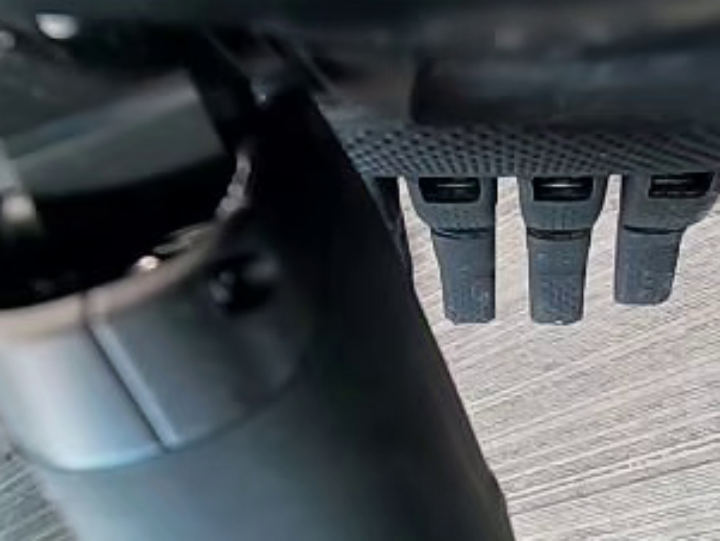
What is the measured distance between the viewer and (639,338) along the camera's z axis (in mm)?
667

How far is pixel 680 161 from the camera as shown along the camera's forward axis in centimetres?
8.3

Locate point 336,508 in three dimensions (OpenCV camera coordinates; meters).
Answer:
(-0.002, 0.017, 0.051)

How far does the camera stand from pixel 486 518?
0.06m

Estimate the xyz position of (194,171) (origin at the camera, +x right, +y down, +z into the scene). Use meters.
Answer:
(-0.011, -0.006, 0.054)

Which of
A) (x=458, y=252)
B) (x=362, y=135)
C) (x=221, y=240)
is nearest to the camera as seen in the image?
(x=221, y=240)

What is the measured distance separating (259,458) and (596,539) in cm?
70.9

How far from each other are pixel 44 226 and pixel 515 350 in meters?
0.76

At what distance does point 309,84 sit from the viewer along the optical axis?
2.46 inches

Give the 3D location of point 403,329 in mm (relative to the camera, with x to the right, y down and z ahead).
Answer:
(3, 5, 57)

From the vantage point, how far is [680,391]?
24.67 inches

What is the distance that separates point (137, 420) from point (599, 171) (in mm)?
63

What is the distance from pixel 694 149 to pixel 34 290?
6.5 cm

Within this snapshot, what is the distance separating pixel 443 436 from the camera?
0.06 meters

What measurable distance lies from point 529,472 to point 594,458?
0.08 metres

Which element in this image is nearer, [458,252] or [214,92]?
[214,92]

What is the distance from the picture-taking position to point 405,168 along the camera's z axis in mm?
90

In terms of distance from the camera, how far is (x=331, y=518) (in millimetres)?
51

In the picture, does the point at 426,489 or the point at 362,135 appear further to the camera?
the point at 362,135

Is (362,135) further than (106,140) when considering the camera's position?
Yes

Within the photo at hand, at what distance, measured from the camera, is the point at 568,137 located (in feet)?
0.25

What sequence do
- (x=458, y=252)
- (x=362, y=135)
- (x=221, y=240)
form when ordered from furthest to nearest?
1. (x=458, y=252)
2. (x=362, y=135)
3. (x=221, y=240)

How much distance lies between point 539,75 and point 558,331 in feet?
2.34
